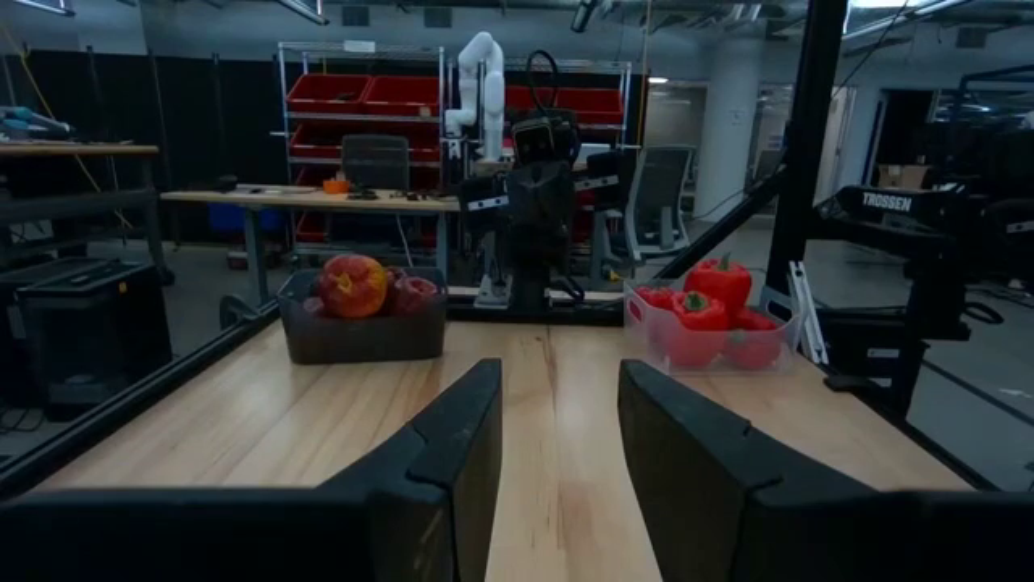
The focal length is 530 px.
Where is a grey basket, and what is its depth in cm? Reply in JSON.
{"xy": [328, 340], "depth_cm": 59.1}
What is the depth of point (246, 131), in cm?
367.2
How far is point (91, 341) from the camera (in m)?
1.96
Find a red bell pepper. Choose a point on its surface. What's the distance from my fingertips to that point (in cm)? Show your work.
Where the fingertips would meet: pixel (569, 387), depth: about 11.0 cm
Red bell pepper: pixel (719, 277), depth: about 62.9 cm
Forward = object depth - fingertip depth = 62.9 - 11.0 = 51.9 cm
Right of the fingertips: about 23.0 cm
Down from the fingertips: about -4.2 cm
Total distance = sqrt(forward^2 + right^2 + down^2) = sqrt(51.9^2 + 23.0^2 + (-4.2)^2) = 56.9 cm
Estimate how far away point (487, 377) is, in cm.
9.4
